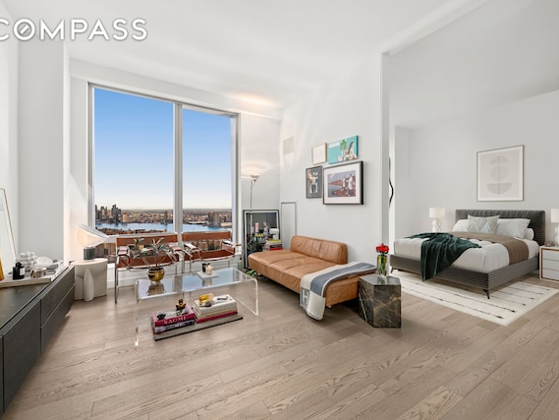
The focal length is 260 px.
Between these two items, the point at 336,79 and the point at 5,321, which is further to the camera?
the point at 336,79

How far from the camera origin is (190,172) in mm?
4618

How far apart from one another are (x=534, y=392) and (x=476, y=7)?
3200mm

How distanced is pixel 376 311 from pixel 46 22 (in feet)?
15.4

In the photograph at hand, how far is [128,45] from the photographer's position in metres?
3.31

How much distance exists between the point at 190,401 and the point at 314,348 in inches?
40.3

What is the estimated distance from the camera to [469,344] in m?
2.22

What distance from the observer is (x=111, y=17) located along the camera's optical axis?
9.31ft

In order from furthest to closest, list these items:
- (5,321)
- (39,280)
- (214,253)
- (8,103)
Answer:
(214,253), (8,103), (39,280), (5,321)

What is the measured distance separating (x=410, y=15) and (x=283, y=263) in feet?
10.5

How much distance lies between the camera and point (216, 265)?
4.64 meters

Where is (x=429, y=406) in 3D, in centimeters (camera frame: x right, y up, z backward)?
(90, -118, -155)

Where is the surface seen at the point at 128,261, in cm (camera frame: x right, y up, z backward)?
(-197, -66, -345)

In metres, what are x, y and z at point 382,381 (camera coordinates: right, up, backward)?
(0.71, -1.17, -1.77)

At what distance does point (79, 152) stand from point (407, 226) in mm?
6952

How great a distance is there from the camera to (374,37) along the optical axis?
307 centimetres

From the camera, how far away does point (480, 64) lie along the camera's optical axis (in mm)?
3563

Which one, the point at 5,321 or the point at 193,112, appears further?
the point at 193,112

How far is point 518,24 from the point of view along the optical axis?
276 cm

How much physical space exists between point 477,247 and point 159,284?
413 cm

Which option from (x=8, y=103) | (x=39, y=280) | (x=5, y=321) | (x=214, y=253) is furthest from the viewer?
(x=214, y=253)

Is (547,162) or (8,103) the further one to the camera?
(547,162)

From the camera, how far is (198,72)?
12.9 ft
